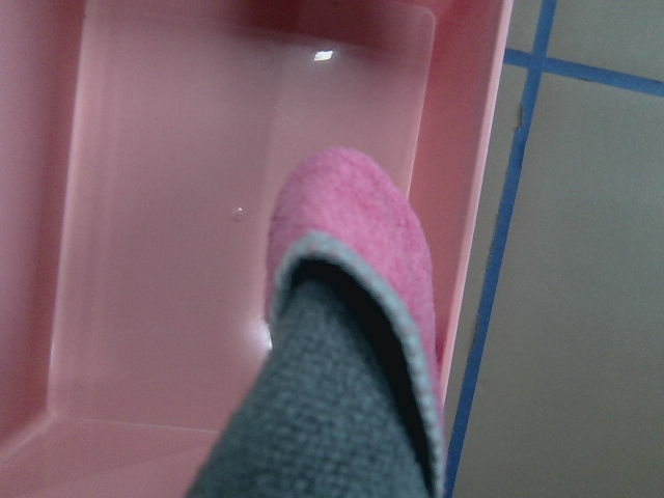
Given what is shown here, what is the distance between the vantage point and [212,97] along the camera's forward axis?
30.9cm

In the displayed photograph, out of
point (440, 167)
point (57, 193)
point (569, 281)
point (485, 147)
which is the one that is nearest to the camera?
point (485, 147)

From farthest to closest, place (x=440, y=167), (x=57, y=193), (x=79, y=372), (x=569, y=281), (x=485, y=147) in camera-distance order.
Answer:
(x=569, y=281), (x=79, y=372), (x=57, y=193), (x=440, y=167), (x=485, y=147)

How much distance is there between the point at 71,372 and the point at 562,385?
1.134 ft

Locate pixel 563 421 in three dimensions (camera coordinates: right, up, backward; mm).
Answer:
(171, -129, -356)

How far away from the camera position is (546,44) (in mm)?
326

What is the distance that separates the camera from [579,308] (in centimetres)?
34.8

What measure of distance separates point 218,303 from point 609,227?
281mm

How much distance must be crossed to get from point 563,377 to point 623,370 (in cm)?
4.6

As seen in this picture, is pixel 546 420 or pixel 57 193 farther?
pixel 546 420

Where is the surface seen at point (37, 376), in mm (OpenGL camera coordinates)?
(-189, -82, -306)

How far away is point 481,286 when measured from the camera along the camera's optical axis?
34.0cm

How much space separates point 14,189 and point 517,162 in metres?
0.312

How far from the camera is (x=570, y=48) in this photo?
1.075 feet

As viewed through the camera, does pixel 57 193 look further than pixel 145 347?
No

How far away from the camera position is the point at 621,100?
1.097ft

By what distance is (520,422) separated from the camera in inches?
13.89

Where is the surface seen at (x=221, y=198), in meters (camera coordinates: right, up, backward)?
(-0.074, 0.032, -0.316)

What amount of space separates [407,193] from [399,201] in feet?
0.538

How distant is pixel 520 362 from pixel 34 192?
33.8 cm

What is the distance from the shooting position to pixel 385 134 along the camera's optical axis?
321mm

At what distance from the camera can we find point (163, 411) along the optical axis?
328 millimetres

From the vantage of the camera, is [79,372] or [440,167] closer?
[440,167]
